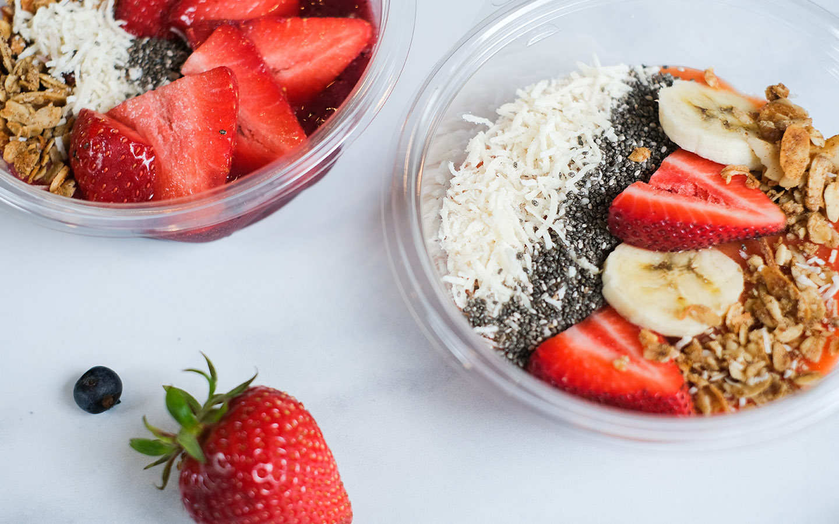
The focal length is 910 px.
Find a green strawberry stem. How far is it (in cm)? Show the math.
Location: (188, 422)
Endpoints: (146, 468), (253, 375)
Apparent size = √((253 − 146)² + (468 − 375)²) = 142 px
Real size ≈ 2.9 cm
Distance = focal length × real size / apparent size = 910 × 2.9 / 142 = 18.6 cm
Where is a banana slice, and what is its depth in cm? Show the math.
Location: (671, 287)
Endpoints: (604, 283), (740, 293)
Apparent size = √((740 − 604)² + (293 − 283)²) = 136 px
Real size ≈ 3.0 cm
Distance = focal length × real size / apparent size = 910 × 3.0 / 136 = 20.1 cm
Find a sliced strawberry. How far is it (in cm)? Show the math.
Location: (690, 208)
Endpoints: (610, 209), (776, 206)
Apparent size = √((776 − 610)² + (209 − 206)²) = 166 px
Real size ≈ 3.7 cm
Distance = focal length × real size / apparent size = 910 × 3.7 / 166 = 20.3 cm
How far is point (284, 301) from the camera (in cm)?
22.3
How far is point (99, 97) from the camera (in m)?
0.212
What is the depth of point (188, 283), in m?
0.224
